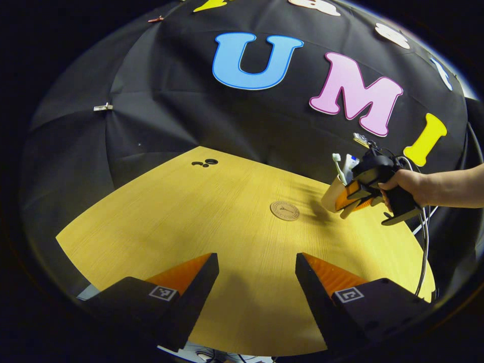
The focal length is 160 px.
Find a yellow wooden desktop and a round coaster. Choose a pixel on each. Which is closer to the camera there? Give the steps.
Yellow wooden desktop: at (219, 222), depth ≈ 35.1 cm
Round coaster: at (285, 210), depth ≈ 45.7 cm
Comparison: 35.1 < 45.7
Closer: yellow wooden desktop
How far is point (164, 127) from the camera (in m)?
0.559
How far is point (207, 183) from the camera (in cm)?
47.1
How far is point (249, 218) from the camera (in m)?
0.392
